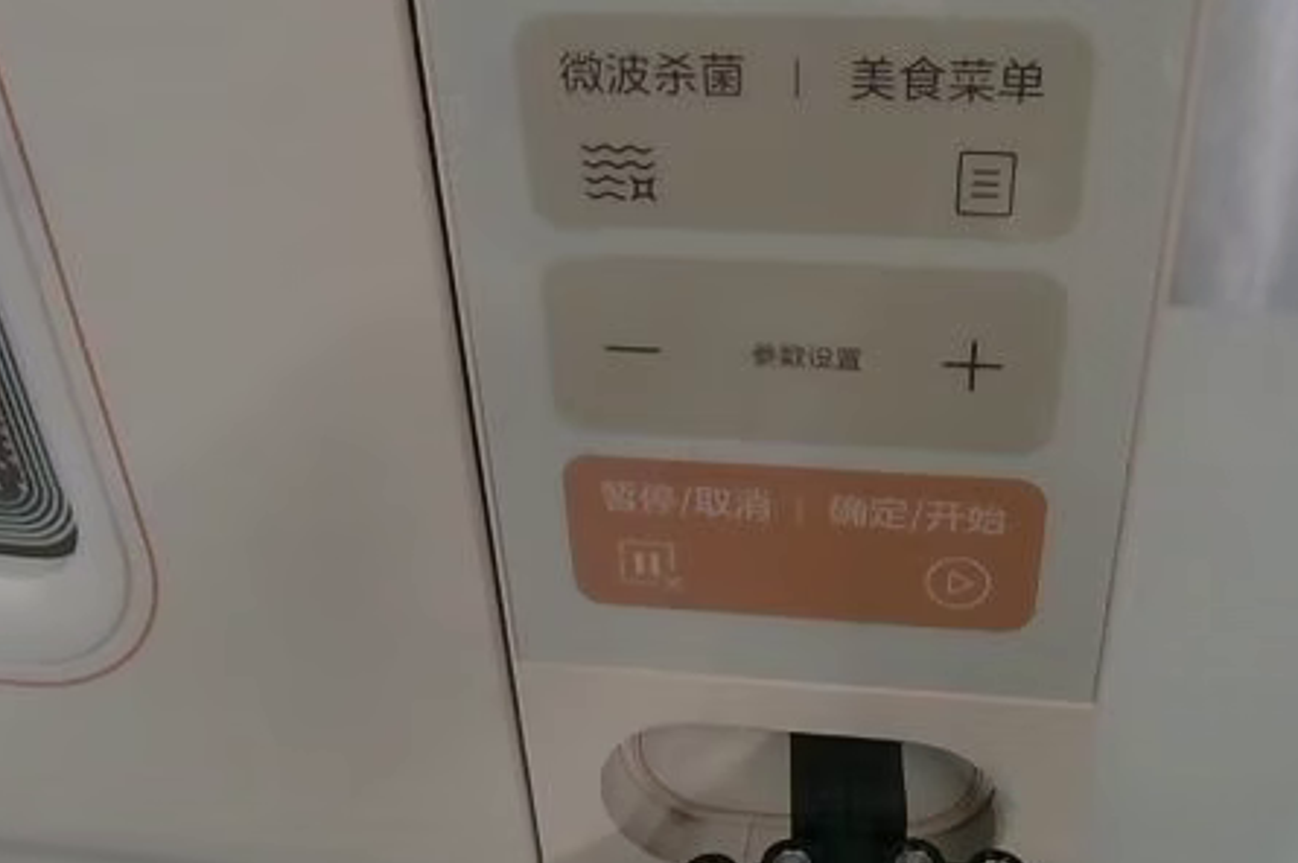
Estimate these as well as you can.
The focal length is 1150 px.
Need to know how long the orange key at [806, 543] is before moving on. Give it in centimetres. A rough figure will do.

6 centimetres

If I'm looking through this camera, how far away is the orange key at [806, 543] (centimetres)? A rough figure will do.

14 centimetres

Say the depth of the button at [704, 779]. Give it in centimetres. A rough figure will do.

16 centimetres

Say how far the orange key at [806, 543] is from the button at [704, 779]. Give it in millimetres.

46 millimetres

